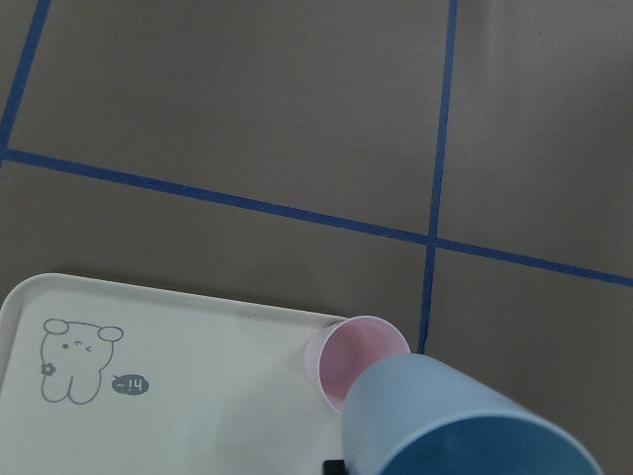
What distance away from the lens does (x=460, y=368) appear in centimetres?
45.9

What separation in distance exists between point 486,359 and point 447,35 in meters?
0.359

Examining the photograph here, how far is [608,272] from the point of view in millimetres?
527

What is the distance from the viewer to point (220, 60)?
0.445 meters

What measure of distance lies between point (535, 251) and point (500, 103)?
0.173 meters

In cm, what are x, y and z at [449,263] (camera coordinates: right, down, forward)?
(13.7, 2.4, 47.5)

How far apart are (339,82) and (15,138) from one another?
0.302m

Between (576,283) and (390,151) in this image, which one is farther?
(576,283)

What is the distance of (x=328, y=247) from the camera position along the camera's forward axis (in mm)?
443

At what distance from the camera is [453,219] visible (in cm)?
48.5

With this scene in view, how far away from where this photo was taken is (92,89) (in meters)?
0.409

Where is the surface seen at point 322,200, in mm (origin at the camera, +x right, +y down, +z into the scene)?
(6, -39, 450)

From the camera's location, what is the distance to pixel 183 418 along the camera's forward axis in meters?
0.383

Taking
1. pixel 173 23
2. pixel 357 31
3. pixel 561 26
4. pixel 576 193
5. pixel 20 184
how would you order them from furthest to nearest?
pixel 561 26, pixel 576 193, pixel 357 31, pixel 173 23, pixel 20 184

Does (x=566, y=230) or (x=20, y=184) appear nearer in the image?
(x=20, y=184)

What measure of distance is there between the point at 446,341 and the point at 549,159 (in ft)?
0.819

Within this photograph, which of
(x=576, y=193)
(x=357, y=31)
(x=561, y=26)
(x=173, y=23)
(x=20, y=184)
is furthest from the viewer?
(x=561, y=26)

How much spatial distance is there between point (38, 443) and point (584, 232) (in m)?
0.575

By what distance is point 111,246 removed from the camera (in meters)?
0.392

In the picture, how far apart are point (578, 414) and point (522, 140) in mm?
305

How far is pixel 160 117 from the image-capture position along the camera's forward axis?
0.421m

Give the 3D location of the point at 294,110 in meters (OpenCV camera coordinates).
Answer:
(-0.023, -0.129, 0.457)

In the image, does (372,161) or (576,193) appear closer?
(372,161)
